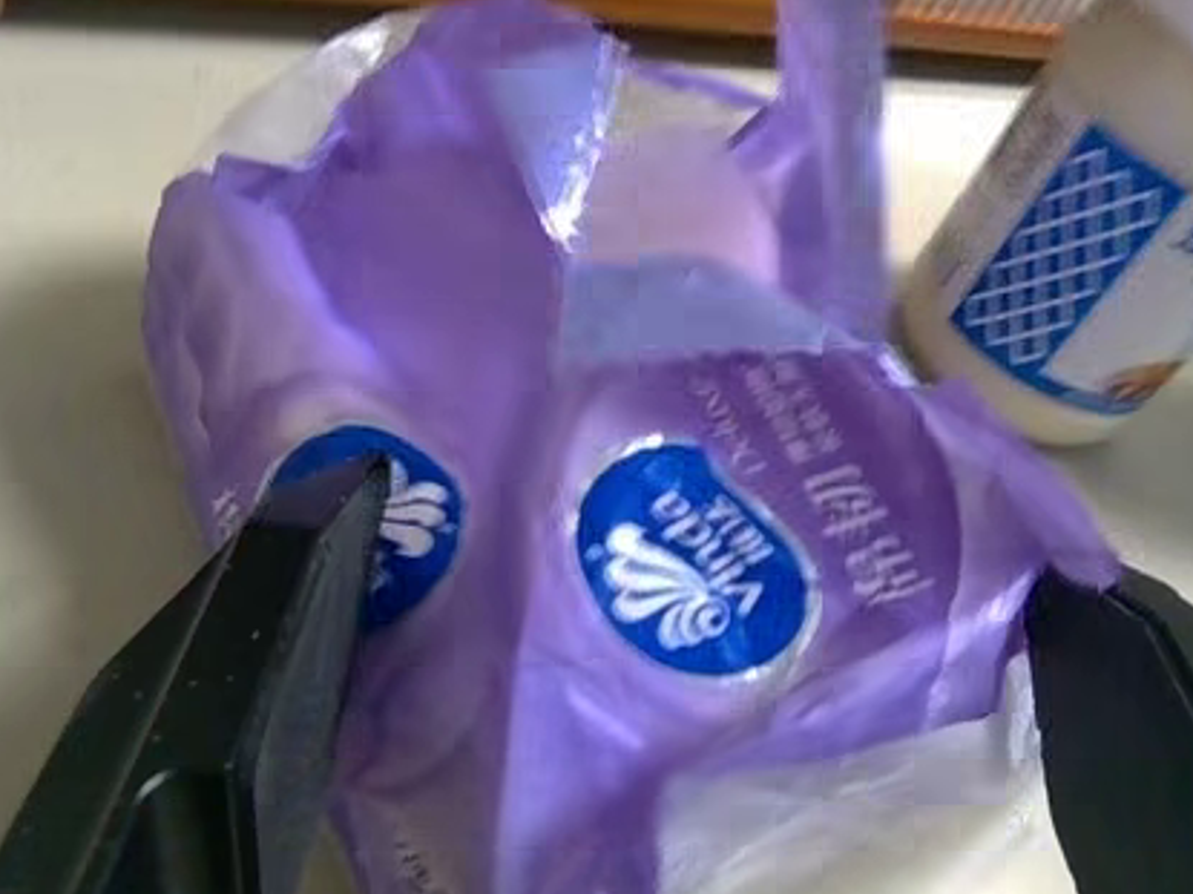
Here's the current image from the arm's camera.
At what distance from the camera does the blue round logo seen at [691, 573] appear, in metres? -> 0.104 m
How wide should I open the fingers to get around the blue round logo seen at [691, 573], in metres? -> 0.023 m
